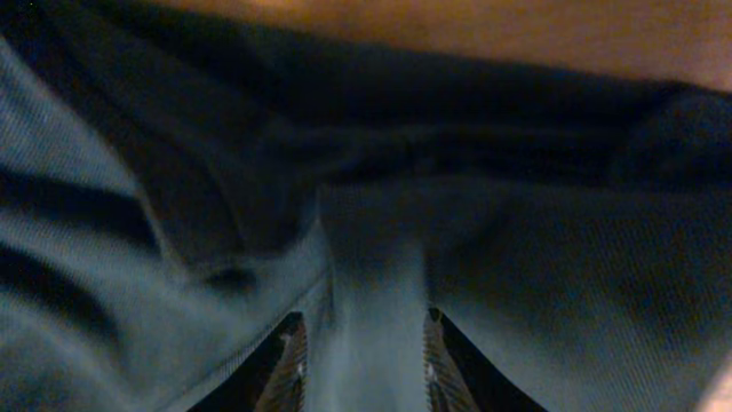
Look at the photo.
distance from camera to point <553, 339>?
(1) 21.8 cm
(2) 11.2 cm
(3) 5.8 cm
(2) 11.2 cm
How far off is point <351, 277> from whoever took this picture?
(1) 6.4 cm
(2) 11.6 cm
(2) 11.6 cm
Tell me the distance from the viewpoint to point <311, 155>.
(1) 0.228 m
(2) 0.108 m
(2) 0.108 m
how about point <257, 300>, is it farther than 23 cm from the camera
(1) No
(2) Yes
(1) No
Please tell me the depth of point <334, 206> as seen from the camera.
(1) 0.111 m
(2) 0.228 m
(1) 0.111 m
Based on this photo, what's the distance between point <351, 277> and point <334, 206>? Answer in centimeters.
2.3 cm
